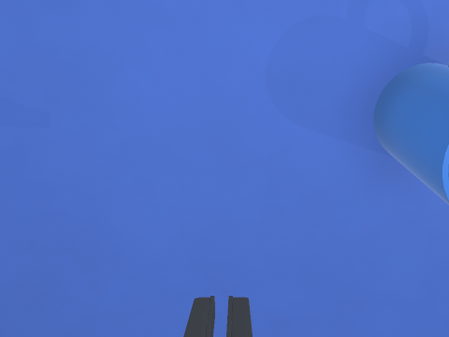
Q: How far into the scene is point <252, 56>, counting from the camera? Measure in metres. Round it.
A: 0.30
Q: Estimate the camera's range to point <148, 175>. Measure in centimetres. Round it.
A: 33
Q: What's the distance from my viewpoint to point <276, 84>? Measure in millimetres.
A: 305
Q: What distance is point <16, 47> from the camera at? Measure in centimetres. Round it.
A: 30
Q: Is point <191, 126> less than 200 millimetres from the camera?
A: no
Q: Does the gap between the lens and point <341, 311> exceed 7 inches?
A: yes
